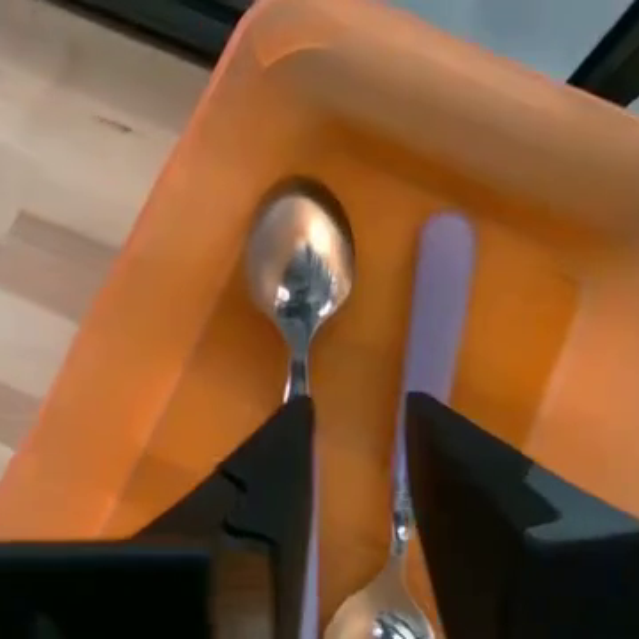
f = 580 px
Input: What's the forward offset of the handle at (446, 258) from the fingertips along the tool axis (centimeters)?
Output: Approximately 8.0 cm.
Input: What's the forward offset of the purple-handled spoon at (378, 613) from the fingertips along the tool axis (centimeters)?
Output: Approximately 3.4 cm.
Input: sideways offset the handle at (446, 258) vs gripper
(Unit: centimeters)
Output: Roughly 3.4 cm right for the handle at (446, 258).
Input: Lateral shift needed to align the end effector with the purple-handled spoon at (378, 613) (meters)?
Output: Roughly 0.011 m right for the purple-handled spoon at (378, 613).
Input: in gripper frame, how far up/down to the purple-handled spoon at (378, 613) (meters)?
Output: The TCP, moving up or down in the gripper frame to center on the purple-handled spoon at (378, 613), needs to go 0.087 m down.
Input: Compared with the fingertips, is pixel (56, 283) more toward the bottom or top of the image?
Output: Pixel (56, 283) is closer to the top edge than the fingertips.
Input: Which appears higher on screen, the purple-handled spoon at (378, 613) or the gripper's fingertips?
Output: In the picture, the gripper's fingertips appear higher than the purple-handled spoon at (378, 613).
